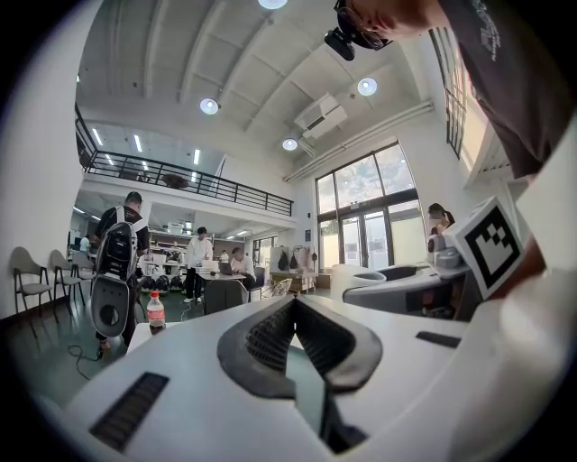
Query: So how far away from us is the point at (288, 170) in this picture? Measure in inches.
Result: Its depth is about 233.8 in.
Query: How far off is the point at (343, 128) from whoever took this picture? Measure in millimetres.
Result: 4003 mm or so.
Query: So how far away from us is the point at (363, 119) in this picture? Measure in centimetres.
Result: It's about 345.3 cm away.
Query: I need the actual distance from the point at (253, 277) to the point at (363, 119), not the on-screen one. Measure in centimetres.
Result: Somewhere around 568.5 cm.
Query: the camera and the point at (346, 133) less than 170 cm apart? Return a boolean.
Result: false
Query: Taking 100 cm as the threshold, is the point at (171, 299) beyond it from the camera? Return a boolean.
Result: true
